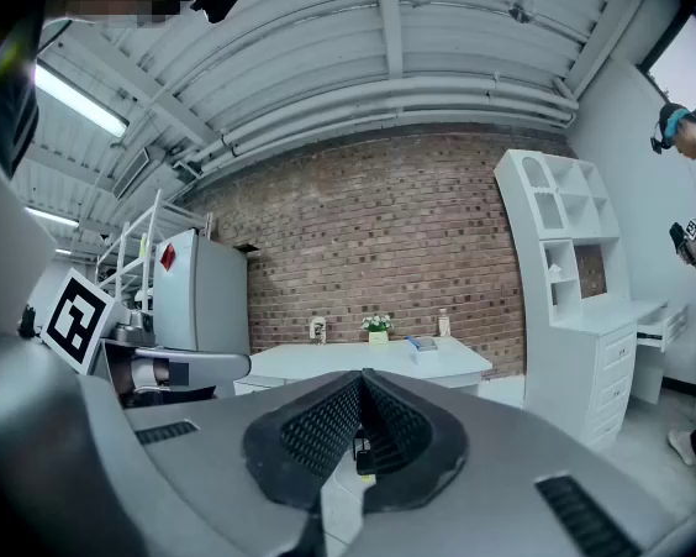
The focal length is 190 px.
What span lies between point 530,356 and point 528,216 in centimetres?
90.0

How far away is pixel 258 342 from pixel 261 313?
0.817 feet

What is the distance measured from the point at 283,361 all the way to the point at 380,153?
163.9cm

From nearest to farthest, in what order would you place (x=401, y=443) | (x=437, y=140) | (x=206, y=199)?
(x=401, y=443) → (x=437, y=140) → (x=206, y=199)

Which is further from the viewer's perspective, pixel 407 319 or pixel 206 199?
pixel 206 199

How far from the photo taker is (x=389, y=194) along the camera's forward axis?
1296 millimetres

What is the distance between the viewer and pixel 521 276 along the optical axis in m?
1.00

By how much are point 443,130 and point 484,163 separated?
0.47 m

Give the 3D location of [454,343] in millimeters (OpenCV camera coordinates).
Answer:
(551, 344, 852)

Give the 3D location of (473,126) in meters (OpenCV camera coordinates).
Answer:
(1.093, -1.372, 1.177)

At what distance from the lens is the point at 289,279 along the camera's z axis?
4.666ft

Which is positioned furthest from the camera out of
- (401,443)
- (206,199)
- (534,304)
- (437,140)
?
(206,199)

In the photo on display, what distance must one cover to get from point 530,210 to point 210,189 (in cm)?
297.1

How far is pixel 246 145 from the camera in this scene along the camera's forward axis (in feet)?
4.68

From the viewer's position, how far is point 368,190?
52.73 inches

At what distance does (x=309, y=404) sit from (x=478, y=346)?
1366mm

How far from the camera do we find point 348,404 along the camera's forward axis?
0.09 metres

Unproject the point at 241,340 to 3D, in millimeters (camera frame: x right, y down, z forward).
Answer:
(-829, 474, 1318)

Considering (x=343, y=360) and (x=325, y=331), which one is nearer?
(x=343, y=360)

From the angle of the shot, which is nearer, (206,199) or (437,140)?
(437,140)

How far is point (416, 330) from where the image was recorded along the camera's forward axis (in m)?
1.15

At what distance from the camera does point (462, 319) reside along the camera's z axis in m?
1.08

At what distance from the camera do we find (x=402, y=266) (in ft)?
4.00
